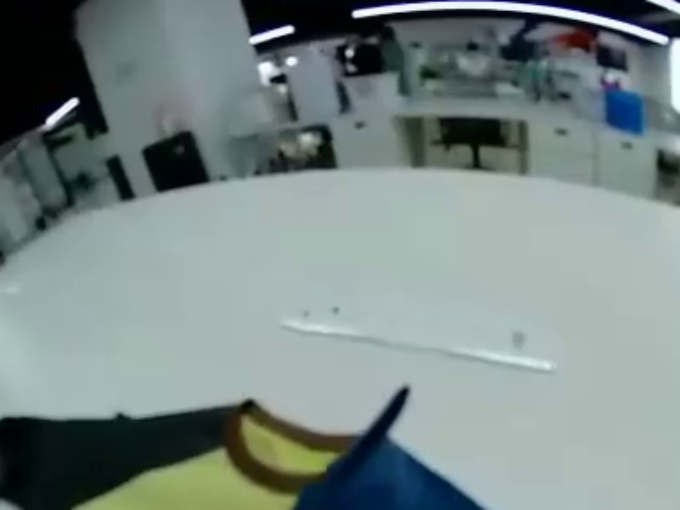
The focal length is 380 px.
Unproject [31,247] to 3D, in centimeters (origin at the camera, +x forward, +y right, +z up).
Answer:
(126.1, -135.7, 12.5)

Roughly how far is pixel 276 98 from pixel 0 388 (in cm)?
240.3

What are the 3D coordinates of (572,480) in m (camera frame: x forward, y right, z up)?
(0.198, 0.180, -0.147)

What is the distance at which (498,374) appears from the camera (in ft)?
0.996

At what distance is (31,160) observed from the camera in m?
4.208

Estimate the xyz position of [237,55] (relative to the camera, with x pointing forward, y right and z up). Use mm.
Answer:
(2752, -765, 1729)

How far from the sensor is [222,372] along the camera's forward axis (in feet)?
1.168

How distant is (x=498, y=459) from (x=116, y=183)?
3.565 meters

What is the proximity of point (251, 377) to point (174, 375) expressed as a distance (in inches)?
3.72

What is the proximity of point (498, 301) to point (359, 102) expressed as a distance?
2.102 metres

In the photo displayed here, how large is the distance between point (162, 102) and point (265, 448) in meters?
2.780

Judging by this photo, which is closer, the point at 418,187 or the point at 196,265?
the point at 196,265

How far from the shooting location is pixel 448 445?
0.248m

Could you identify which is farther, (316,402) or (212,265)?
(212,265)

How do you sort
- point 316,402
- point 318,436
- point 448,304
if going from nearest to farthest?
point 318,436 < point 316,402 < point 448,304

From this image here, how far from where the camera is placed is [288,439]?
0.263 metres

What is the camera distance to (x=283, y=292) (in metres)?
0.479

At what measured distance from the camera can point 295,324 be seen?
1.345ft

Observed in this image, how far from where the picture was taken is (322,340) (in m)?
0.380

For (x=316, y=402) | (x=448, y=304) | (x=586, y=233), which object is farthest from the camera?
(x=586, y=233)

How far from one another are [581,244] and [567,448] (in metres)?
0.373

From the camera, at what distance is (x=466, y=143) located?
2935mm
